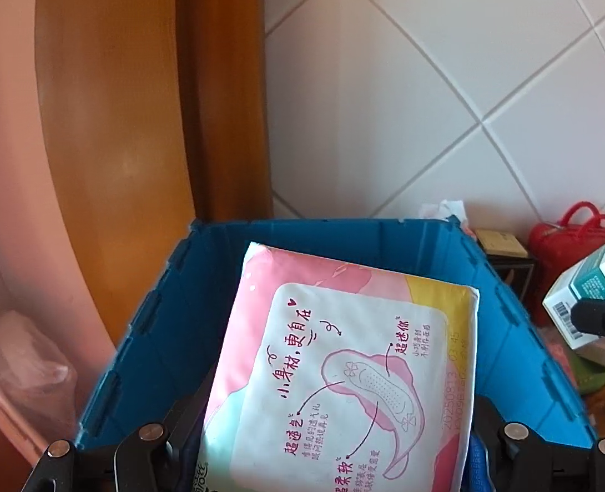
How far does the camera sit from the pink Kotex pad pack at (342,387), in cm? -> 7.6 centimetres
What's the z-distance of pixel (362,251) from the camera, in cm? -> 52.7 centimetres
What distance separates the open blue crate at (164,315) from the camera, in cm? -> 35.1 centimetres
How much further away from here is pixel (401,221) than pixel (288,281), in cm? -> 42.2 centimetres
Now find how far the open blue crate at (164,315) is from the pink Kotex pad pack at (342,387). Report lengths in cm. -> 32.2 centimetres
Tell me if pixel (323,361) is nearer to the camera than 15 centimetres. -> Yes
